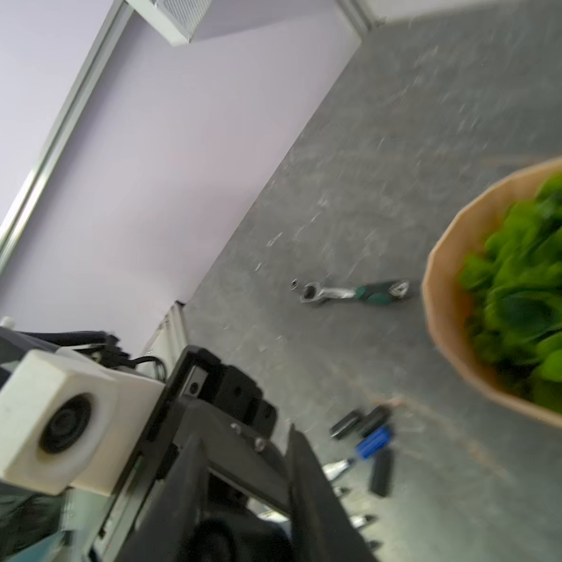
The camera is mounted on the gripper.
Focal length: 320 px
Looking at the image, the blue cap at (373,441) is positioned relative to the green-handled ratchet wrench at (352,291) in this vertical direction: down.
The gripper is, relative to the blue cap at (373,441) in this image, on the left.
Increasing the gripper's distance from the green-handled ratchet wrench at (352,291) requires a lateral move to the left.
